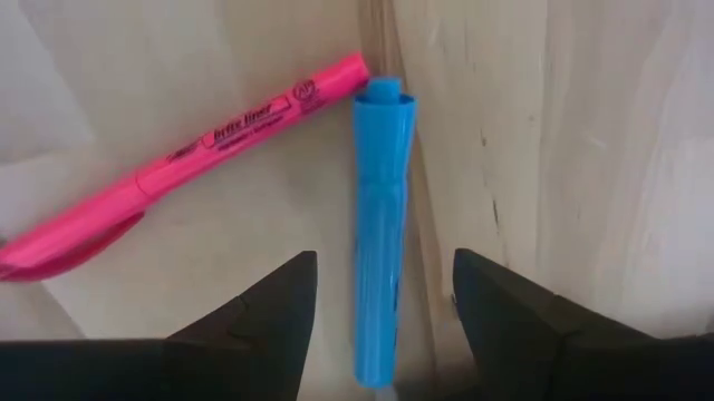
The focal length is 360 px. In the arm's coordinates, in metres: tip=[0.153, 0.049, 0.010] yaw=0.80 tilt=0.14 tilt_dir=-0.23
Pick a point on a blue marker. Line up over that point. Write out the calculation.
Blue marker: at (385, 109)
Where the gripper would land: (383, 244)
Offset right in the picture ~ -0.002 m
Offset up in the picture ~ 0.044 m
Picture right, in the arm's axes = (cos(yaw), sin(yaw)) = (cos(0.80), sin(0.80)) = (0.697, 0.717)
Picture up, in the arm's axes = (-sin(yaw), cos(yaw)) = (-0.717, 0.697)
Move = offset right * picture right + offset up * picture up = -0.002 * (0.697, 0.717) + 0.044 * (-0.717, 0.697) = (-0.033, 0.029) m
New position = tip + move = (0.153, 0.049) + (-0.033, 0.029) = (0.120, 0.078) m
Length of the move = sqrt((-0.033)**2 + 0.029**2) = 0.044 m
Lined up before moving (within 0.02 m)? 0.044 >= 0.02, so no
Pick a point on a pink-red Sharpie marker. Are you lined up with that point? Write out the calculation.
Pink-red Sharpie marker: at (75, 235)
Where the gripper would land: (383, 244)
Offset right in the picture ~ -0.100 m
Offset up in the picture ~ 0.004 m
Picture right, in the arm's axes = (cos(yaw), sin(yaw)) = (cos(0.80), sin(0.80)) = (0.697, 0.717)
Picture up, in the arm's axes = (-sin(yaw), cos(yaw)) = (-0.717, 0.697)
Move = offset right * picture right + offset up * picture up = -0.100 * (0.697, 0.717) + 0.004 * (-0.717, 0.697) = (-0.073, -0.069) m
New position = tip + move = (0.153, 0.049) + (-0.073, -0.069) = (0.080, -0.020) m
Length of the move = sqrt((-0.073)**2 + (-0.069)**2) = 0.100 m
Lined up (within 0.02 m)? 0.100 >= 0.02, so no
